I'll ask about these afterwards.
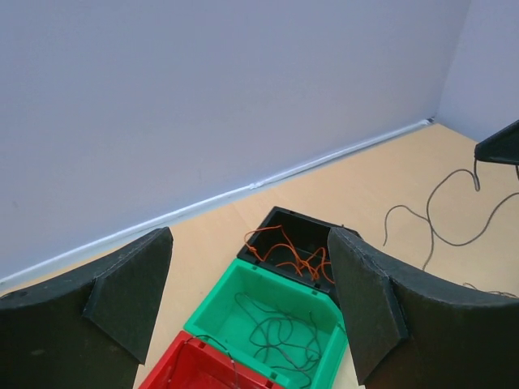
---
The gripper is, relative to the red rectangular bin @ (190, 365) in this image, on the right.
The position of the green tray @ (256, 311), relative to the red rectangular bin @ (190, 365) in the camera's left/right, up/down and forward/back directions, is 8.0 cm right, 3.8 cm up and 7.9 cm forward.
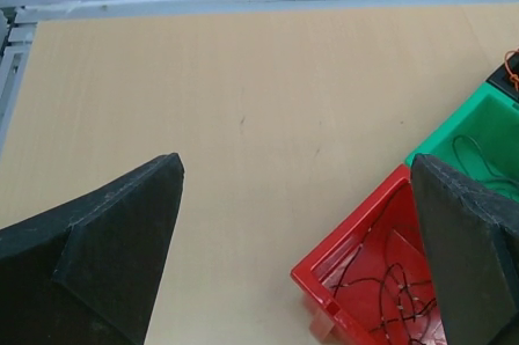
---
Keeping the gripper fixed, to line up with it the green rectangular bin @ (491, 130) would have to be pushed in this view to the left.
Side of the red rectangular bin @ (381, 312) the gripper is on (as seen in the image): left
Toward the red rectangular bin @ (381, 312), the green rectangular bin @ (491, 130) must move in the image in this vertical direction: down.
